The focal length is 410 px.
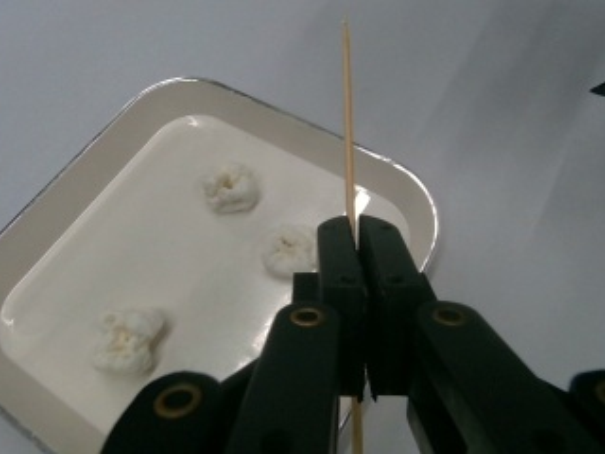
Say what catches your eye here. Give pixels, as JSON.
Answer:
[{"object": "thin wooden skewer", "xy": [346, 114]}]

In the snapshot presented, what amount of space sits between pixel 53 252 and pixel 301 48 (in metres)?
0.160

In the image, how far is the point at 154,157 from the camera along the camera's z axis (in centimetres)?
19.6

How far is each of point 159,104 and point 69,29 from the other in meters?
0.103

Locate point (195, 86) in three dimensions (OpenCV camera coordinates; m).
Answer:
(-0.050, -0.067, 0.195)

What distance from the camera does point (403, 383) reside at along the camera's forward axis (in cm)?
7.6

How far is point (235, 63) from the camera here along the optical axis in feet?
0.737

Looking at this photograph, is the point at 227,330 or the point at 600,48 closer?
the point at 227,330

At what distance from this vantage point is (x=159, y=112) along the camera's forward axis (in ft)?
0.654

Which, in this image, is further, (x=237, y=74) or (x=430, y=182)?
(x=237, y=74)

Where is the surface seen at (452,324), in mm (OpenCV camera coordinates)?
(25, 16, 67)

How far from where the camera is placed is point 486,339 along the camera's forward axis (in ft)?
0.206

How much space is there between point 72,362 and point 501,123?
0.701ft

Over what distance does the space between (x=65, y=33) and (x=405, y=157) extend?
0.212 meters

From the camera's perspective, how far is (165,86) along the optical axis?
19.4 centimetres

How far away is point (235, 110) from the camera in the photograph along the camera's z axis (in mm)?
194

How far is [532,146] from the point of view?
0.620 feet

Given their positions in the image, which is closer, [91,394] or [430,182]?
[91,394]
